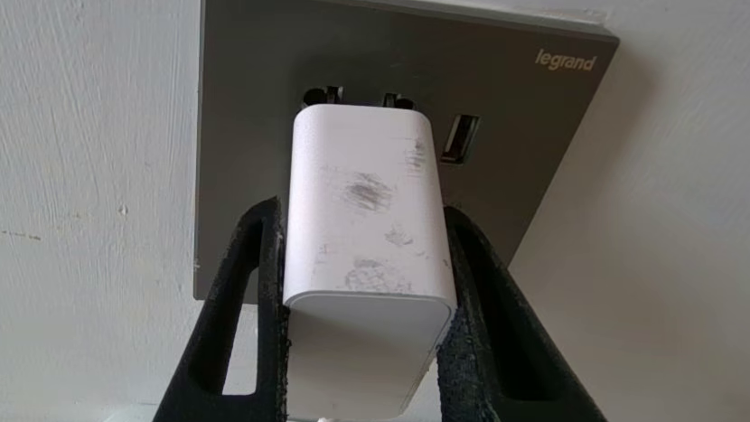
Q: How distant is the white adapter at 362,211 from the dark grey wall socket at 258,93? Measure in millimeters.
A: 43
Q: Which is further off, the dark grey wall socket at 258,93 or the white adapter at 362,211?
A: dark grey wall socket
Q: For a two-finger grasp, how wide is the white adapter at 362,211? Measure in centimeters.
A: 2.8
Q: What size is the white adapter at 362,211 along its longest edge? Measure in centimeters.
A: 6.9
